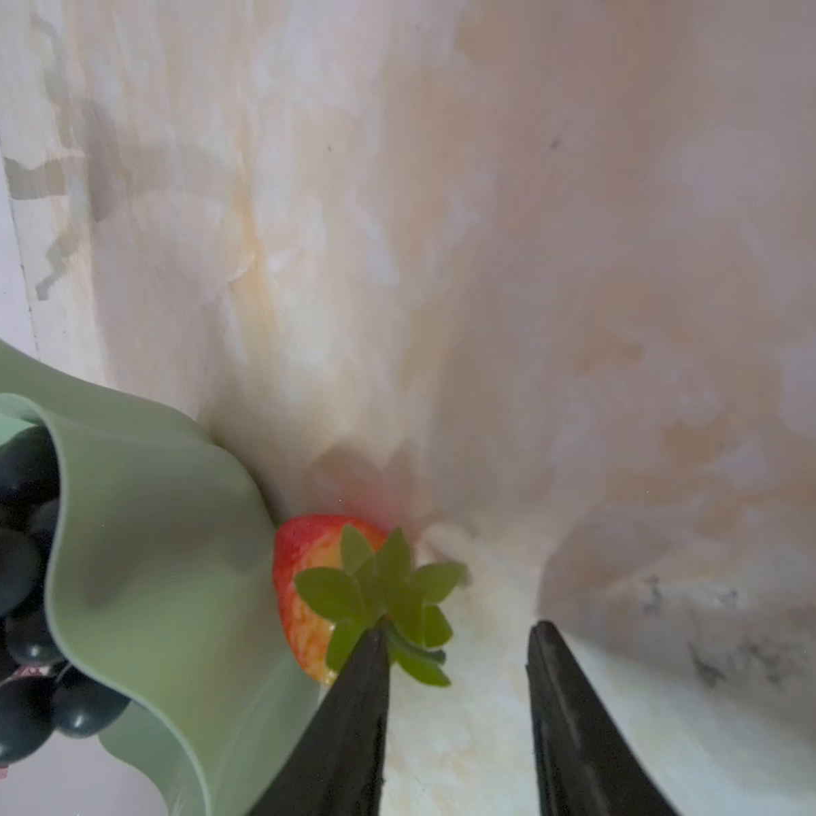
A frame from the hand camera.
Determine the left-right offset of the red fruit at x=309, y=534 from the fingertips. Roughly is fine. Reply in plain English.

0.04m to the left.

which way to nudge the arm for the mint-green fruit bowl at x=160, y=596, left or right
Reply in plain English.

Left for the mint-green fruit bowl at x=160, y=596.

Horizontal alignment with the red plastic strawberry at x=346, y=582 requires moving which way, left or right? Reply in plain English.

Going by the photo, left.

Tell me how much farther the gripper must advance to line up with the red fruit at x=309, y=534. Roughly is fine. Reply in plain English.

About 0.03m, forward only.

How far ahead along the tool axis is the mint-green fruit bowl at x=160, y=596 from the TCP? Roughly is fine. Reply in plain English.

About 0.02m.

